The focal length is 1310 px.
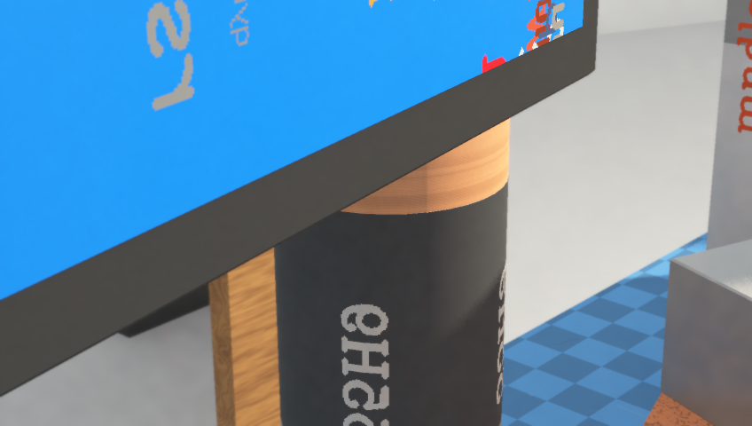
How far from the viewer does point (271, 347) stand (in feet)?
5.25

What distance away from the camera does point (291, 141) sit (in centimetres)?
18.1

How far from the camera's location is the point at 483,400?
1.067 feet

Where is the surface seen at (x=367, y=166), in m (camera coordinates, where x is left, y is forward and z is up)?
(0.001, 0.201, 0.007)

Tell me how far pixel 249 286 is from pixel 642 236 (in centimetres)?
119.3

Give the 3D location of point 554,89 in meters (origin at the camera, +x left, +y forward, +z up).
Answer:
(-0.035, 0.257, 0.024)

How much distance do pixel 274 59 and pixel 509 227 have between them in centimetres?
242.9

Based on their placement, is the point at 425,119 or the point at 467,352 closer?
the point at 425,119

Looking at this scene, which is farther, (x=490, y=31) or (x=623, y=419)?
(x=623, y=419)

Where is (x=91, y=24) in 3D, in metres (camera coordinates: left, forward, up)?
(0.031, 0.144, 0.021)

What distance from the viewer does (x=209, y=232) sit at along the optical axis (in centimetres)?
17.0

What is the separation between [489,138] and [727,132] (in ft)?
0.61

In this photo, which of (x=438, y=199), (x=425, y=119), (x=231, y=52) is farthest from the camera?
(x=438, y=199)

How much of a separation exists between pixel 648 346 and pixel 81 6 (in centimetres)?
35.6

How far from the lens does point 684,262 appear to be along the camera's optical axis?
41.0 cm

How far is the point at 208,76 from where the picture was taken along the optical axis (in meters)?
0.16

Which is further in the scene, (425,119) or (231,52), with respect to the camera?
(425,119)

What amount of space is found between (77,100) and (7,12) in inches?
0.56

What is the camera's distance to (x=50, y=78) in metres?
0.14

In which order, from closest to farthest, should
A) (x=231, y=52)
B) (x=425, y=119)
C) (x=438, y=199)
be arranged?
(x=231, y=52) → (x=425, y=119) → (x=438, y=199)

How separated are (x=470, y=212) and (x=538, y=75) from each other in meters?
0.06

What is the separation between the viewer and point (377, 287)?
0.993 ft

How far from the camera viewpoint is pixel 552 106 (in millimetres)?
3391
